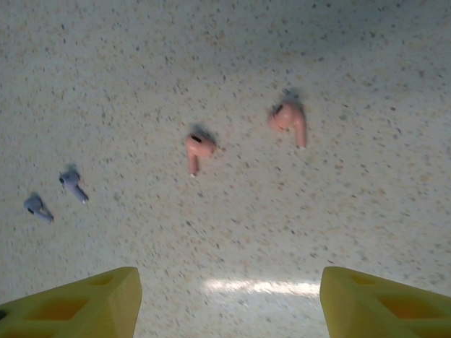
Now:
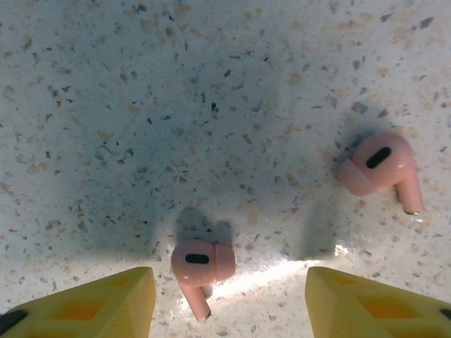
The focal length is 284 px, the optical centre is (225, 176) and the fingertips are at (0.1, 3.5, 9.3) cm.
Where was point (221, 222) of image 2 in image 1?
[214, 132]
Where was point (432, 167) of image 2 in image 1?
[317, 129]
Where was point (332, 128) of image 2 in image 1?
[272, 98]
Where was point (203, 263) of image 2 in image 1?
[198, 141]
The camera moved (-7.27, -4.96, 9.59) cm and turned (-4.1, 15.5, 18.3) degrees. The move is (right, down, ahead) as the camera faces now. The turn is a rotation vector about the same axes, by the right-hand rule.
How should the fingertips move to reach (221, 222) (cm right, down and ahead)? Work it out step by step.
In image 1: (214, 132)
Lens distortion: small
Corrected for the turn = (214, 132) rotated by (4.1, -15.5, -18.3) degrees = (117, 127)
Shift in x = 117 - 221 = -104 px
Pixels from centre = 117 - 225 = -108 px
Depth = (focal length * move right - pixels from centre * move ahead) / shift = (284 * (-7.27) - (-108) * 9.59) / (-104) = (-2064.68 - (-1035.72)) / (-104) = -1028.96 / (-104) = 9.9 cm
Right of the camera = (x - centre x) * depth / focal length = (221 - 225) * 9.9 / 284 = -0.1 cm
Down from the camera = (y - centre y) * depth / focal length = (222 - 176) * 9.9 / 284 = 1.6 cm
From the fingertips = (right, down, depth) - fingertips = (-0.1, 1.6, 9.9) - (0.1, 3.5, 9.3) = (-0.2, -1.9, 0.6) cm
Between the fingers? maybe
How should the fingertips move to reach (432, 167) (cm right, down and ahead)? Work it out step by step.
In image 1: (317, 129)
Lens distortion: small
Corrected for the turn = (317, 129) rotated by (4.1, -15.5, -18.3) degrees = (217, 96)
Shift in x = 217 - 432 = -215 px
Pixels from centre = 217 - 225 = -8 px
Depth = (focal length * move right - pixels from centre * move ahead) / shift = (284 * (-7.27) - (-8) * 9.59) / (-215) = (-2064.68 - (-76.72)) / (-215) = -1987.96 / (-215) = 9.2 cm
Right of the camera = (x - centre x) * depth / focal length = (432 - 225) * 9.2 / 284 = 6.7 cm
Down from the camera = (y - centre y) * depth / focal length = (167 - 176) * 9.2 / 284 = -0.3 cm
From the fingertips = (right, down, depth) - fingertips = (6.7, -0.3, 9.2) - (0.1, 3.5, 9.3) = (6.6, -3.8, -0.1) cm
Between the fingers? no
